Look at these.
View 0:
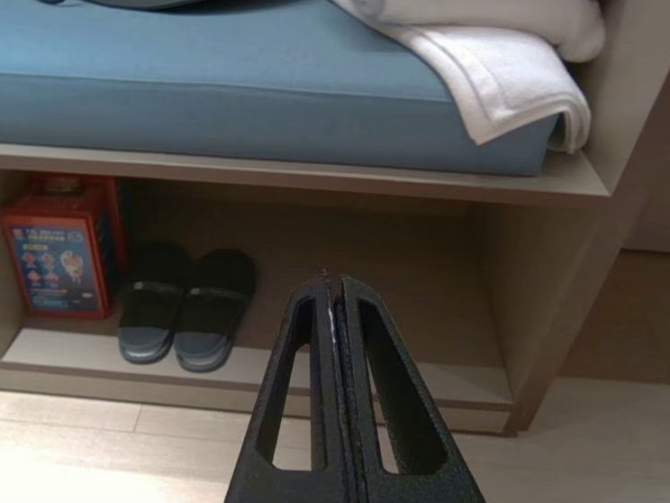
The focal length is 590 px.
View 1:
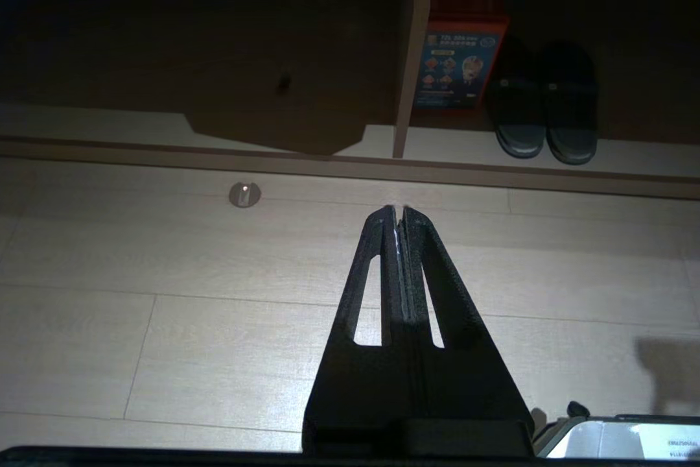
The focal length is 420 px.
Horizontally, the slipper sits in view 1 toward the right.
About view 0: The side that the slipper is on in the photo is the left.
